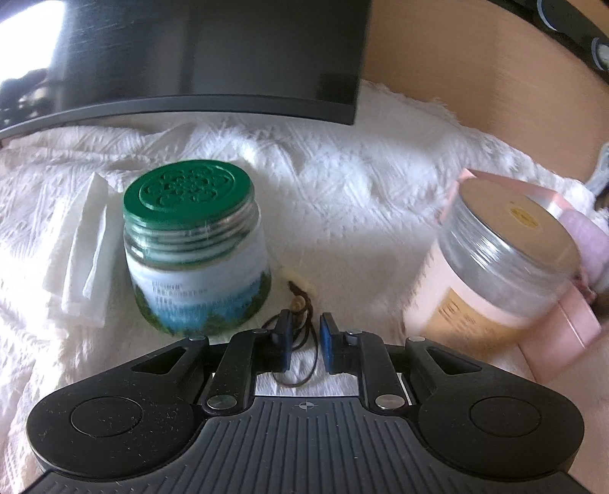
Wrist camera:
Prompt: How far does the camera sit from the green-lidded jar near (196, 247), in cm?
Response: Roughly 11.6 centimeters

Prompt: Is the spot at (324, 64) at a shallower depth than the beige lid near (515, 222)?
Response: No

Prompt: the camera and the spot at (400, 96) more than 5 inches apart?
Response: Yes

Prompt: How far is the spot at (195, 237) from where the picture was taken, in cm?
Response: Roughly 11.4 centimeters

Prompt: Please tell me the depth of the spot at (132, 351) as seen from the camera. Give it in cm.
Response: Roughly 13.7 centimeters

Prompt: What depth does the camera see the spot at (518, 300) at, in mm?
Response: Roughly 94 millimeters

